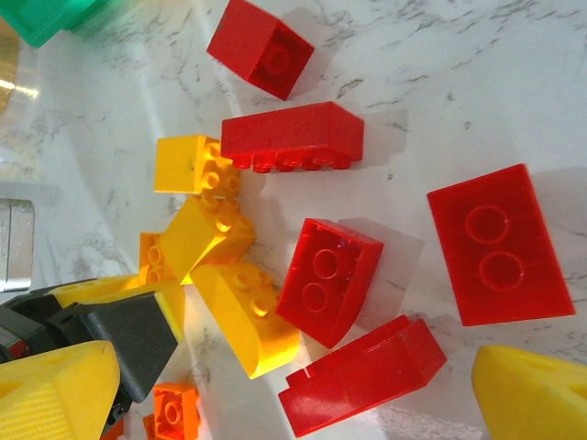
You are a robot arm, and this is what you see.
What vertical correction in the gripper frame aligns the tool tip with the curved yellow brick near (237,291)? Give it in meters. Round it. The gripper should go 0.03 m down.
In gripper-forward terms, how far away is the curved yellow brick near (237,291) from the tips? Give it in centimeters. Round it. Estimated 8 cm.
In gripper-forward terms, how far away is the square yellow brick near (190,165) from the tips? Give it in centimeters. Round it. Estimated 12 cm.
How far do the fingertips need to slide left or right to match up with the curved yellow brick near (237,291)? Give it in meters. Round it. Best guess: 0.03 m left.
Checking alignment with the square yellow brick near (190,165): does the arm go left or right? That's left.
